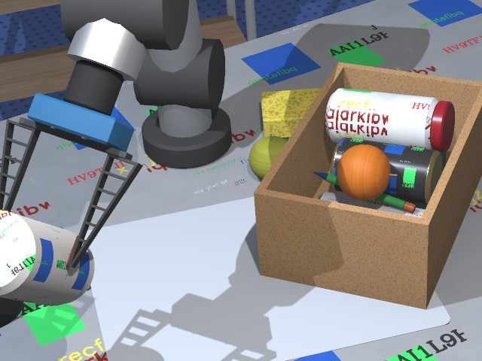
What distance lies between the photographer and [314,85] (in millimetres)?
1781

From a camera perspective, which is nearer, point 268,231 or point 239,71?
point 268,231

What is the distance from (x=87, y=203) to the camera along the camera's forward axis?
158.3 cm

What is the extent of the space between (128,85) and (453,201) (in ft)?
1.960

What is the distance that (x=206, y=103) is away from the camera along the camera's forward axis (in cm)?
157.9

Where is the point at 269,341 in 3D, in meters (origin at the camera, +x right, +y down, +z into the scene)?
(0.032, 0.178, 1.348)

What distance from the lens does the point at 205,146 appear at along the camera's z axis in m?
1.615

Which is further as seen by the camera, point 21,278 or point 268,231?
point 268,231

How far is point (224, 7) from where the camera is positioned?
10.974 feet

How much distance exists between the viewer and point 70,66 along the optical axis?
2.717 metres

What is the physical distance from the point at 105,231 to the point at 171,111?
0.622ft

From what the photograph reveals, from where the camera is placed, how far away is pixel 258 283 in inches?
56.25

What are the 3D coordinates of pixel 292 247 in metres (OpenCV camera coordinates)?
(0.059, 0.077, 1.397)

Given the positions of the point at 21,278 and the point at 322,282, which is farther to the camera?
the point at 322,282

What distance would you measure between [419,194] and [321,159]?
0.174m

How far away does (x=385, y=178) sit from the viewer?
1.392m

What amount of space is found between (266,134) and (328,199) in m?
0.226
